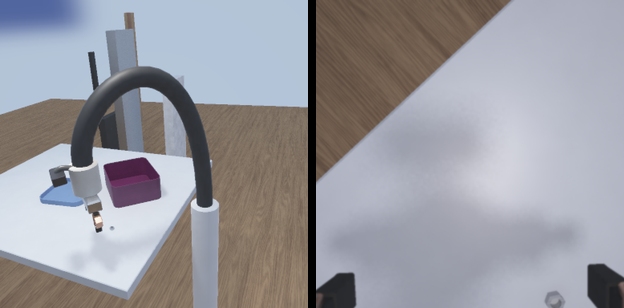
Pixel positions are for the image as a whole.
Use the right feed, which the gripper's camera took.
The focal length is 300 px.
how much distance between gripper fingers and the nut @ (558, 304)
12.9 centimeters
